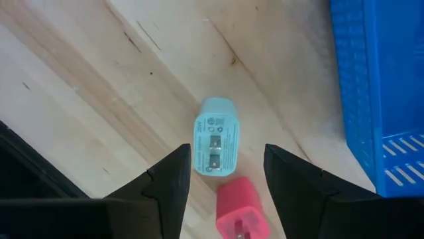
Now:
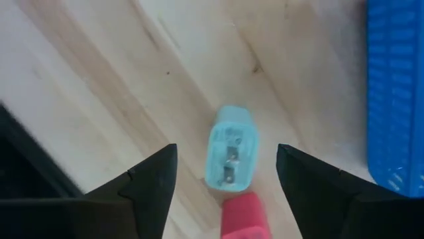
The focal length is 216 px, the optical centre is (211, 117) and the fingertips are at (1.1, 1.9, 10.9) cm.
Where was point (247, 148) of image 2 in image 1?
[230, 135]
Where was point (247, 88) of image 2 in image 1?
[227, 79]
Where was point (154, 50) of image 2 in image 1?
[136, 53]
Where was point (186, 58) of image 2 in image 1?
[166, 57]
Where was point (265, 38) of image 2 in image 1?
[239, 31]
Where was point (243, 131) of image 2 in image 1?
[224, 120]
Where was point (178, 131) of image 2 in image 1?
[166, 125]
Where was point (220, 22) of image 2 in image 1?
[194, 19]
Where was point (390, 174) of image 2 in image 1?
[363, 145]
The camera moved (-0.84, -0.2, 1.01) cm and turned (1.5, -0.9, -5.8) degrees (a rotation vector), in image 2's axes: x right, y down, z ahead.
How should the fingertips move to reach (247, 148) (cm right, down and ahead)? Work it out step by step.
In image 1: (230, 135)
Lens distortion: small
Without the rotation = (230, 135) rotated by (-1.5, 0.9, 5.8) degrees = (231, 143)
Disparity in x = 231 − 247 = -16 px
Pixels from centre = 231 − 211 = 20 px
Depth = (focal length × move right − pixels from centre × move ahead) ÷ disparity = (216 × (-0.84) − 20 × 1.01) ÷ (-16) = (-181.44 − 20.2) ÷ (-16) = -201.64 ÷ (-16) = 12.6 cm
Right of the camera = (x − centre x) × depth ÷ focal length = (247 − 211) × 12.6 ÷ 216 = 2.1 cm
Down from the camera = (y − centre y) × depth ÷ focal length = (148 − 117) × 12.6 ÷ 216 = 1.8 cm
Offset = (right, down, depth) − fingertips = (2.1, 1.8, 12.6) − (1.1, 1.9, 10.9) = (1.0, -0.1, 1.7) cm
Between the fingers? no
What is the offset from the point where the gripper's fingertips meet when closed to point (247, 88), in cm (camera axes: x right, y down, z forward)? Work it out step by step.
In image 1: (227, 79)
Lens distortion: small
Without the rotation = (227, 79) rotated by (-1.5, 0.9, 5.8) degrees = (234, 87)
Disparity in x = 234 − 247 = -13 px
Pixels from centre = 234 − 211 = 23 px
Depth = (focal length × move right − pixels from centre × move ahead) ÷ disparity = (216 × (-0.84) − 23 × 1.01) ÷ (-13) = (-181.44 − 23.23) ÷ (-13) = -204.67 ÷ (-13) = 15.7 cm
Right of the camera = (x − centre x) × depth ÷ focal length = (247 − 211) × 15.7 ÷ 216 = 2.6 cm
Down from the camera = (y − centre y) × depth ÷ focal length = (88 − 117) × 15.7 ÷ 216 = -2.1 cm
Offset = (right, down, depth) − fingertips = (2.6, -2.1, 15.7) − (1.1, 1.9, 10.9) = (1.5, -4.0, 4.8) cm
Between the fingers? no
